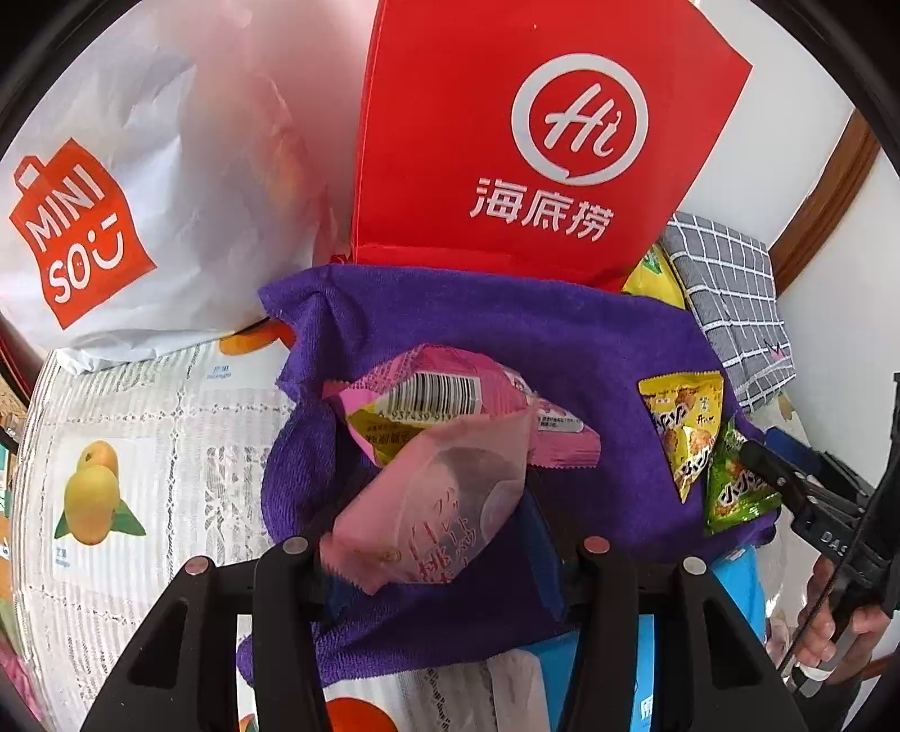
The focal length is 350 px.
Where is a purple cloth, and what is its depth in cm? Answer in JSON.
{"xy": [583, 347], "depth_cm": 24.7}
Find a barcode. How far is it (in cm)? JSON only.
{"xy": [426, 397], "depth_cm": 11.2}
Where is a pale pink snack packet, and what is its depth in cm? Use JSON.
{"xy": [448, 491], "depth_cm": 8.9}
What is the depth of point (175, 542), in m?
0.122
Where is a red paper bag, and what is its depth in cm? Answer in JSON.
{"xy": [532, 138], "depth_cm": 14.2}
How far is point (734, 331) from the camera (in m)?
0.275
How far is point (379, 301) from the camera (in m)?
0.206
